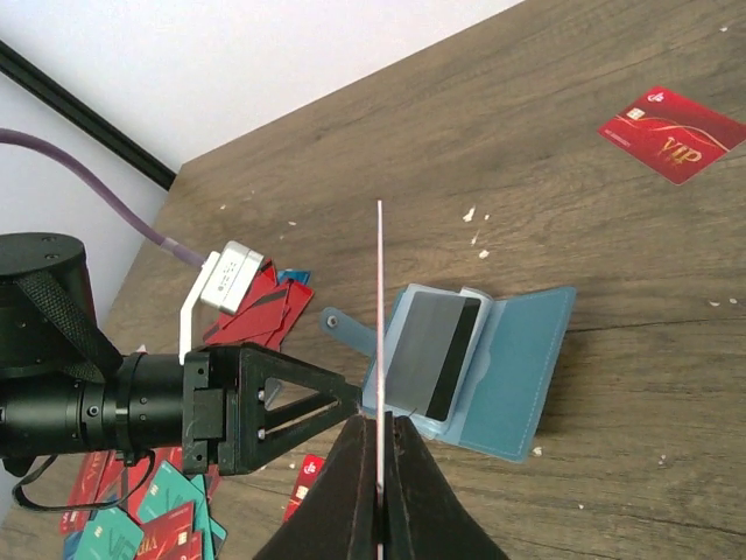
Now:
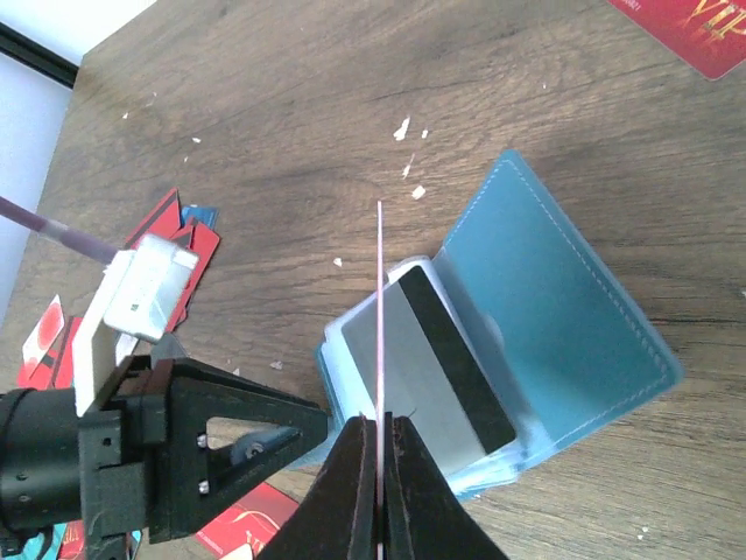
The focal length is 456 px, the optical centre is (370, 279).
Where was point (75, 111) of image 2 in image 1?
[171, 204]
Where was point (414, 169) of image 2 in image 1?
[479, 239]
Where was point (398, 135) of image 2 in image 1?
[466, 218]
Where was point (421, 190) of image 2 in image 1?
[485, 253]
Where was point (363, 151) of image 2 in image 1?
[438, 228]
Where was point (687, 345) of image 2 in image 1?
[679, 337]
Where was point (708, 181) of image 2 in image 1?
[681, 240]
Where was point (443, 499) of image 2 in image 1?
on the gripper
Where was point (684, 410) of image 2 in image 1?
[681, 376]
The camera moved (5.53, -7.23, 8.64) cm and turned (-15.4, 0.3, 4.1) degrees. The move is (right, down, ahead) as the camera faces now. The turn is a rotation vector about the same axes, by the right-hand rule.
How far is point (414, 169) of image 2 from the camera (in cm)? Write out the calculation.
In image 1: (479, 239)
Lens distortion: small
Corrected for the turn = (479, 239) rotated by (15.4, -0.3, -4.1) degrees = (476, 101)
Parallax in y = 101 - 169 = -68 px
Pixels from centre = 101 - 279 = -178 px
Depth = (focal length · move down - pixels from centre · move ahead) / parallax = (456 · (-7.23) - (-178) · 8.64) / (-68) = (-3296.88 - (-1537.92)) / (-68) = -1758.96 / (-68) = 25.9 cm
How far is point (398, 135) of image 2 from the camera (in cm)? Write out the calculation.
In image 1: (466, 218)
Lens distortion: small
Corrected for the turn = (466, 218) rotated by (15.4, -0.3, -4.1) degrees = (461, 78)
Parallax in x = 461 - 398 = 63 px
Pixels from centre = 461 - 370 = 91 px
Depth = (focal length · move right - pixels from centre · move ahead) / parallax = (456 · 5.53 - 91 · 8.64) / 63 = (2521.68 - 786.24) / 63 = 1735.44 / 63 = 27.5 cm
